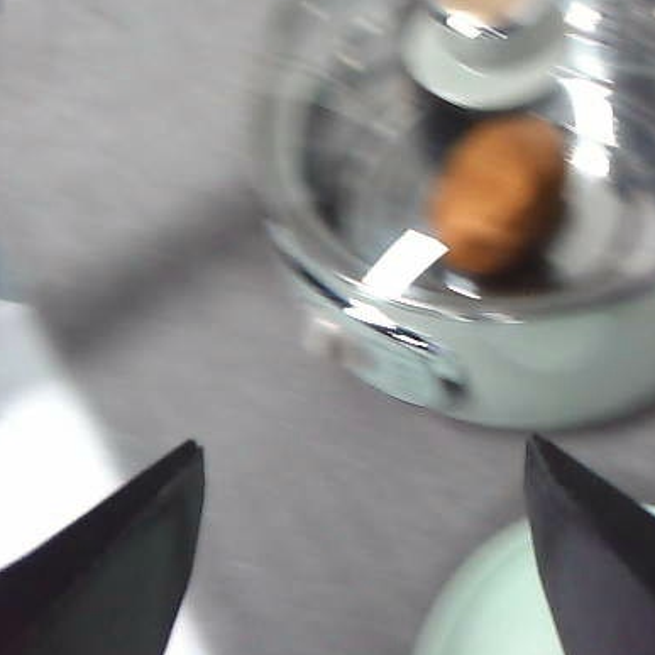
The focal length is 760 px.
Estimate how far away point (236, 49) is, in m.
0.626
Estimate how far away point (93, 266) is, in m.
0.542
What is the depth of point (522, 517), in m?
0.392
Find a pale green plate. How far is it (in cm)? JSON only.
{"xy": [488, 637], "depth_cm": 35.8}
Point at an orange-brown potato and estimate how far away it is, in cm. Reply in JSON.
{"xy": [495, 205], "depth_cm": 37.2}
